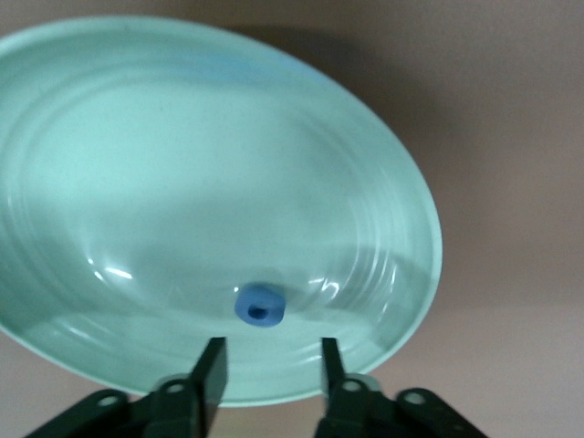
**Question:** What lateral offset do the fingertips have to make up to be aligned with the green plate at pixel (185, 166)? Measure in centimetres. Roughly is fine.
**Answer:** left by 3 cm

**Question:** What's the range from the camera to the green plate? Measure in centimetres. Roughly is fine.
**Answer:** 14 cm

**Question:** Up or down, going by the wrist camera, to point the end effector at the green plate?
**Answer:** up

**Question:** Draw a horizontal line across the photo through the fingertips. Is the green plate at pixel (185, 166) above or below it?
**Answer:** above

